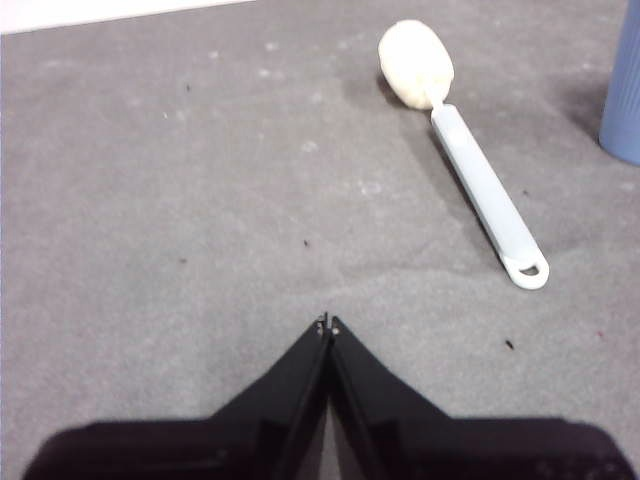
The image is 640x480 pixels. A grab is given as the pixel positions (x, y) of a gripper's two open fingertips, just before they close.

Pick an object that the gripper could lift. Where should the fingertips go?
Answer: [[446, 193], [507, 184]]

